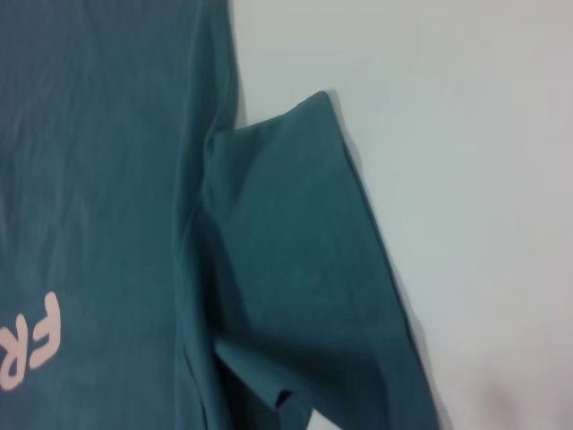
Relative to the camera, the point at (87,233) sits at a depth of 39.4cm.
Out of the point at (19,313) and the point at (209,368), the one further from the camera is the point at (19,313).
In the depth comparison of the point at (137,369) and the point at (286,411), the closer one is the point at (286,411).
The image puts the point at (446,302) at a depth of 23.5cm.
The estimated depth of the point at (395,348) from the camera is 24.0cm.
